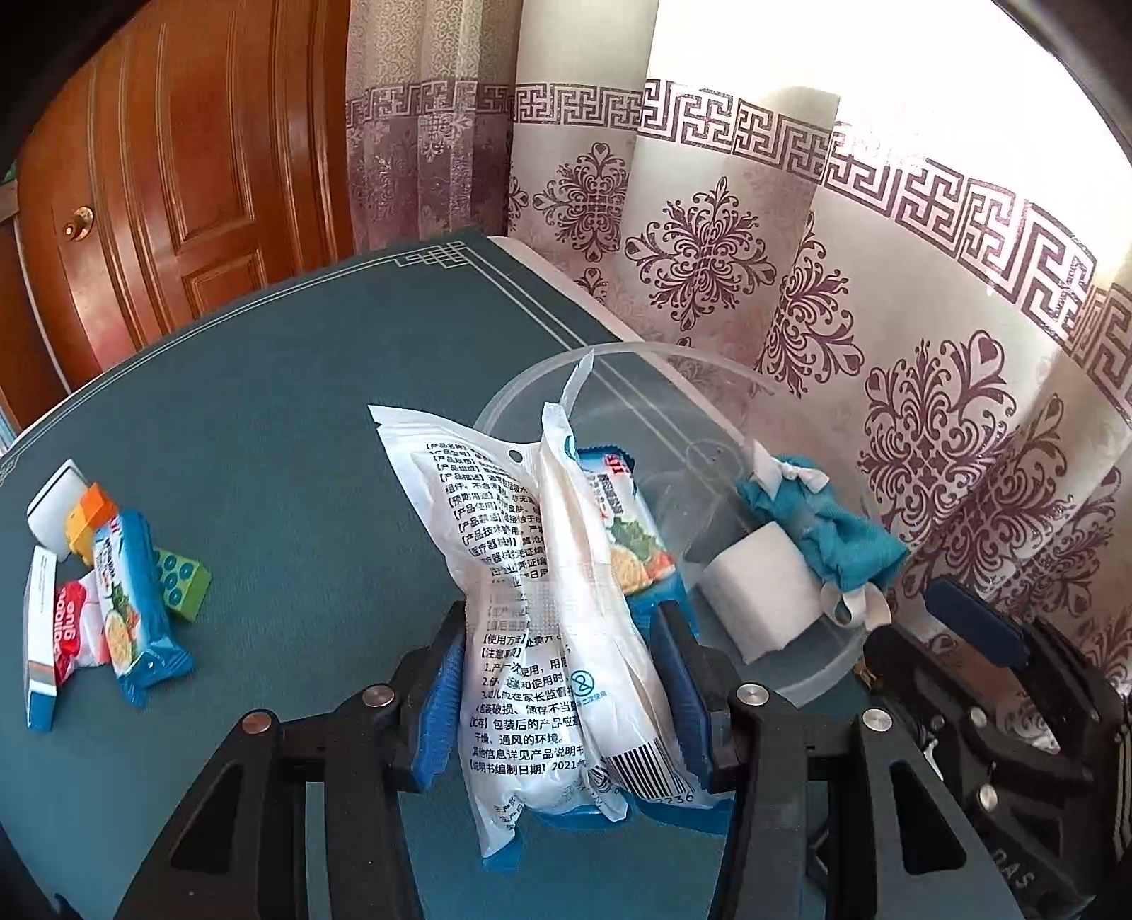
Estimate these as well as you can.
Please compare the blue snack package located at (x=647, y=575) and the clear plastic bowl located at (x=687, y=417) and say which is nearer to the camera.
the blue snack package
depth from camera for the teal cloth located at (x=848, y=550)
160 mm
